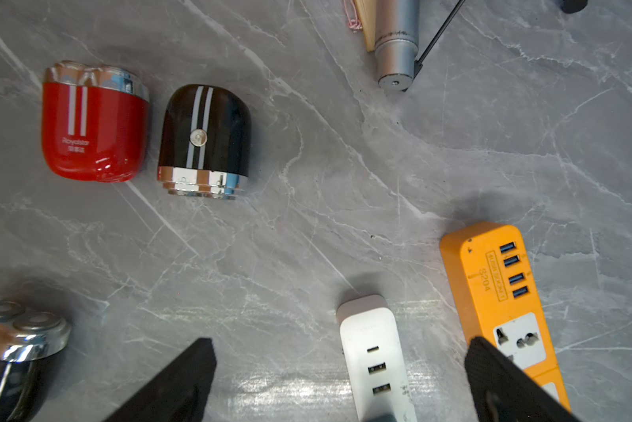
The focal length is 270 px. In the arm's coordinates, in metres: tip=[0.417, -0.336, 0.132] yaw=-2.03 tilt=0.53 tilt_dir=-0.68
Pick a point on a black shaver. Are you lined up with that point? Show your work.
Black shaver: at (203, 136)
Spot straight below the gripper: (323, 278)
Offset right in the image: about -0.078 m
Offset up in the image: about 0.093 m
Image right, in the arm's axes = (cos(yaw), sin(yaw)) = (cos(-2.03), sin(-2.03)) = (-0.443, -0.896)
Image up, in the arm's axes = (-sin(yaw), cos(yaw)) = (0.896, -0.443)
Move = offset right * image right + offset up * image up = -0.078 * (-0.443, -0.896) + 0.093 * (0.896, -0.443) = (0.118, 0.029) m
Target = tip + move = (0.417, -0.336) + (0.118, 0.029) = (0.535, -0.307) m
Length of the move = sqrt(0.118^2 + 0.029^2) = 0.122 m
Lined up (within 0.02 m)? 0.122 >= 0.02, so no
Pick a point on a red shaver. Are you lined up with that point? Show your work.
Red shaver: at (92, 128)
Spot straight below the gripper: (323, 278)
Offset right in the image: about -0.145 m
Offset up in the image: about 0.097 m
Image right, in the arm's axes = (cos(yaw), sin(yaw)) = (cos(-2.03), sin(-2.03)) = (-0.443, -0.896)
Image up, in the arm's axes = (-sin(yaw), cos(yaw)) = (0.896, -0.443)
Move = offset right * image right + offset up * image up = -0.145 * (-0.443, -0.896) + 0.097 * (0.896, -0.443) = (0.151, 0.087) m
Target = tip + move = (0.417, -0.336) + (0.151, 0.087) = (0.568, -0.249) m
Length of the move = sqrt(0.151^2 + 0.087^2) = 0.174 m
Lined up (within 0.02 m)? 0.174 >= 0.02, so no
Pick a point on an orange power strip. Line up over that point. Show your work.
Orange power strip: at (497, 288)
Spot straight below the gripper: (323, 278)
Offset right in the image: about 0.122 m
Offset up in the image: about -0.003 m
Image right, in the arm's axes = (cos(yaw), sin(yaw)) = (cos(-2.03), sin(-2.03)) = (-0.443, -0.896)
Image up, in the arm's axes = (-sin(yaw), cos(yaw)) = (0.896, -0.443)
Move = offset right * image right + offset up * image up = 0.122 * (-0.443, -0.896) + (-0.003) * (0.896, -0.443) = (-0.057, -0.108) m
Target = tip + move = (0.417, -0.336) + (-0.057, -0.108) = (0.360, -0.444) m
Length of the move = sqrt((-0.057)^2 + (-0.108)^2) = 0.122 m
Lined up already (within 0.02 m)? 0.122 >= 0.02, so no
